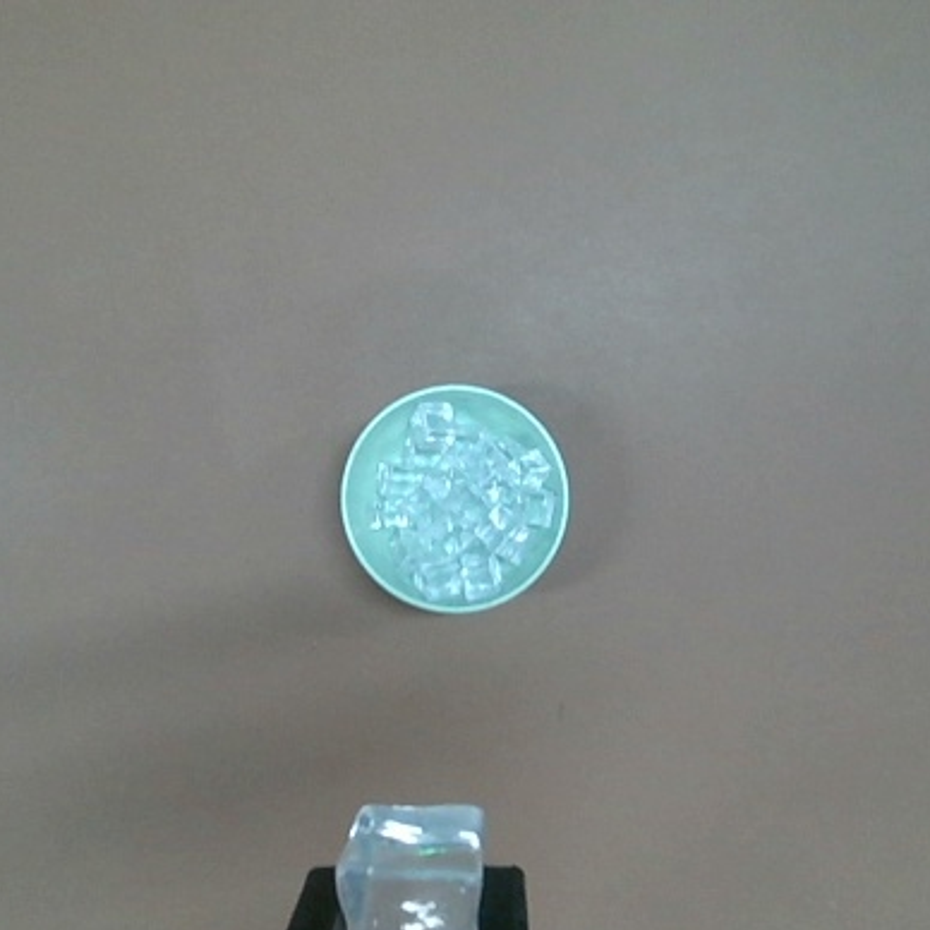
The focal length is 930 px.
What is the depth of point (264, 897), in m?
0.642
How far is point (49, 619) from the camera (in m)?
0.610
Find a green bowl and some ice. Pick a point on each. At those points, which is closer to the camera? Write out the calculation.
Green bowl: at (499, 413), depth: about 55.3 cm
Ice: at (413, 864), depth: about 15.0 cm
Compare the depths: 15.0 < 55.3
Closer to the camera: ice
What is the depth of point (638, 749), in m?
0.623
